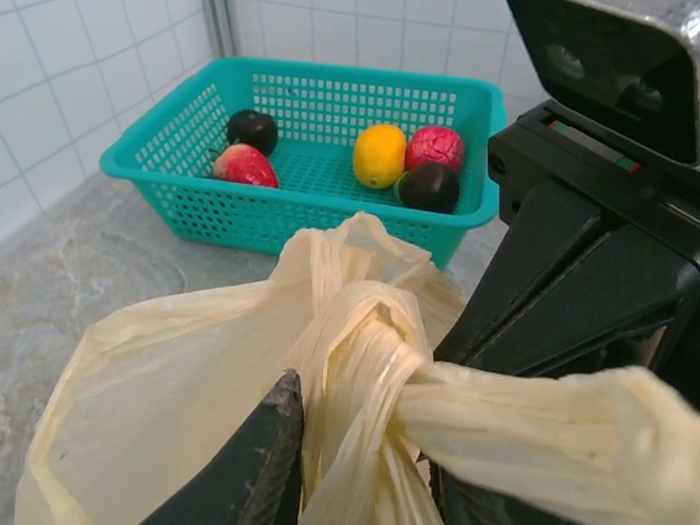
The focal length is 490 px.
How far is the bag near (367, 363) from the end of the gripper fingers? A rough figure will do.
0.01 meters

